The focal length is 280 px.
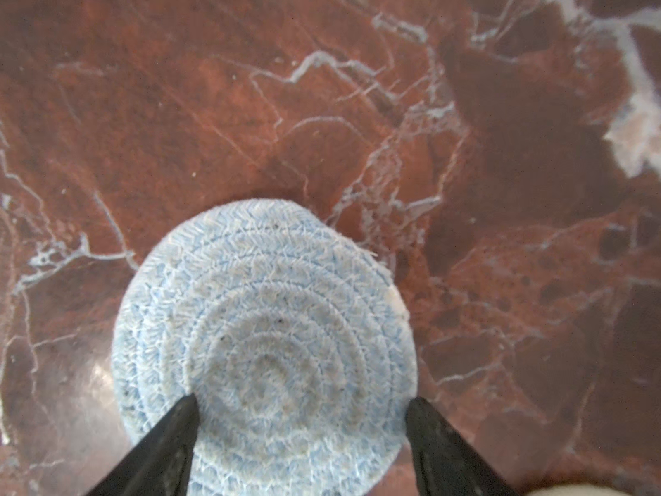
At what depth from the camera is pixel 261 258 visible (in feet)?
0.29

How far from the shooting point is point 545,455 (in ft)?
0.38

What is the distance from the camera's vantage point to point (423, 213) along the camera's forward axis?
101 millimetres

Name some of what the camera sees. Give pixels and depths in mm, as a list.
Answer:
- grey-blue woven coaster [261,327]: 90 mm

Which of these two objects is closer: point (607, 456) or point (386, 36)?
point (386, 36)

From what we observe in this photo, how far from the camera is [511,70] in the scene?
3.95 inches

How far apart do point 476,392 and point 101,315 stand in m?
0.14

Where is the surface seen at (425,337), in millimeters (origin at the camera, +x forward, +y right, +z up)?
(105, 33, -30)

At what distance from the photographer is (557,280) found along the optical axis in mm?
109

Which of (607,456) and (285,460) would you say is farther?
(607,456)

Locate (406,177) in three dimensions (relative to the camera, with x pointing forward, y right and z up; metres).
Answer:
(0.099, 0.025, 0.022)

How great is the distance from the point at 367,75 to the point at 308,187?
0.04 m

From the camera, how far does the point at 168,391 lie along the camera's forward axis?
9.0 centimetres

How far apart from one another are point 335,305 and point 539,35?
0.347 ft

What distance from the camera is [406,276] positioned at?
0.10 m

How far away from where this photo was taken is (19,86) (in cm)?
8.2

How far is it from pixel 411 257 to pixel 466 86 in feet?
0.18

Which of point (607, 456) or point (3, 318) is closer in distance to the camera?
point (3, 318)
